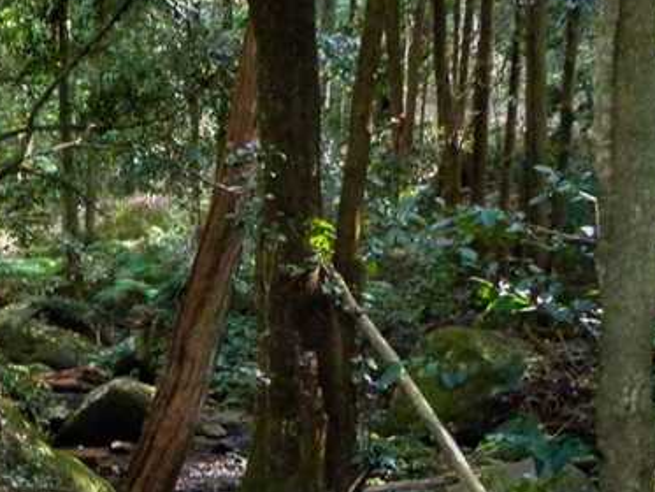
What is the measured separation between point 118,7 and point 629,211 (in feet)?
27.6

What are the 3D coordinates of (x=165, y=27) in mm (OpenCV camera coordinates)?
(-1622, -2188, 12398)

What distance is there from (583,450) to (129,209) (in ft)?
79.6

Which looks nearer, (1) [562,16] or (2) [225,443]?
(2) [225,443]

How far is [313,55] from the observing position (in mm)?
7332

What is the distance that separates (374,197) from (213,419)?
751 centimetres

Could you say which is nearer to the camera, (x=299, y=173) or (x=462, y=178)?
(x=299, y=173)

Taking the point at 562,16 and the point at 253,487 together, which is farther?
the point at 562,16

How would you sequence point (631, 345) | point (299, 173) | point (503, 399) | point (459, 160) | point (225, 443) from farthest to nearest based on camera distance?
point (459, 160)
point (225, 443)
point (503, 399)
point (299, 173)
point (631, 345)

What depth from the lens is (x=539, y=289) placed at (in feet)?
18.9

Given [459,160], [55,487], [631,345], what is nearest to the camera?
[631,345]

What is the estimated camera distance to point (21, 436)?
11620mm

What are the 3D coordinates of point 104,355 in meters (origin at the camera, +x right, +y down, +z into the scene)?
(-3.34, 1.64, 18.26)

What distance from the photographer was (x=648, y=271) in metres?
5.26

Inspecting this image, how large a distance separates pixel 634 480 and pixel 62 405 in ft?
36.7

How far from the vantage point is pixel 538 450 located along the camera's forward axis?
5083 millimetres

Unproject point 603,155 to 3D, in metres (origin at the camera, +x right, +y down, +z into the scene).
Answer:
(1.13, -0.37, 5.30)

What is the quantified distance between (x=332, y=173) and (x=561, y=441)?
19.2ft

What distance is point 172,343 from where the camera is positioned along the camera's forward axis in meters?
8.69

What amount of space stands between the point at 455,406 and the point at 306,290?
6138 millimetres

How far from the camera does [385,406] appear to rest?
14280mm

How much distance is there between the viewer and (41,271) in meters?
23.9

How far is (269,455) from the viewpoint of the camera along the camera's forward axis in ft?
24.7
